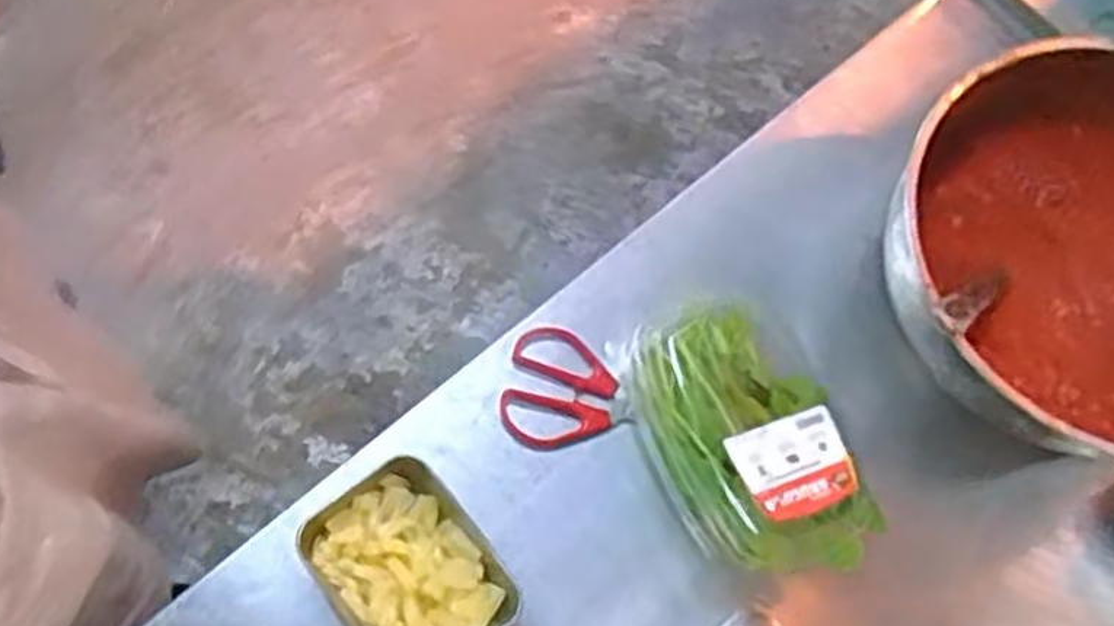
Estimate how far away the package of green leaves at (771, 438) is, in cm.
69.3
